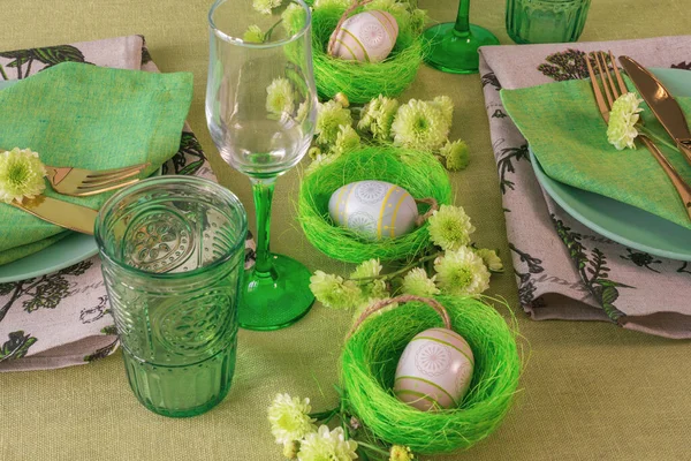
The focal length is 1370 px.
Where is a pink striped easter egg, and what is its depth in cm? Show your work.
Pixel: (434, 370)
Edges: (411, 406), (458, 334)
Size in the image = √((458 − 411)² + (406 − 334)²) = 86 px
Physical size ≈ 5.5 cm
Distance from the camera = focal length × physical size / size in the image = 1370 × 5.5 / 86 = 87.6 cm
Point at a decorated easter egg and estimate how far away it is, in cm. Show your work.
Pixel: (373, 209)
Edges: (328, 203), (417, 216)
Size in the image = √((417 − 328)² + (216 − 203)²) = 90 px
Physical size ≈ 6.5 cm
Distance from the camera = focal length × physical size / size in the image = 1370 × 6.5 / 90 = 98.9 cm
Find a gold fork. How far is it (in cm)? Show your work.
Pixel: (91, 179)
Edges: (48, 181), (149, 164)
Size in the image = √((149 − 48)² + (181 − 164)²) = 102 px
Physical size ≈ 7.5 cm
Distance from the camera = focal length × physical size / size in the image = 1370 × 7.5 / 102 = 100.7 cm
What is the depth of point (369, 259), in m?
0.996
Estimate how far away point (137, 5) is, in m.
1.322
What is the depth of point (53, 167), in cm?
101.5
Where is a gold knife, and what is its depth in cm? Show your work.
Pixel: (60, 213)
Edges: (12, 202), (95, 223)
Size in the image = √((95 − 12)² + (223 − 202)²) = 86 px
Physical size ≈ 6.1 cm
Distance from the camera = focal length × physical size / size in the image = 1370 × 6.1 / 86 = 97.2 cm
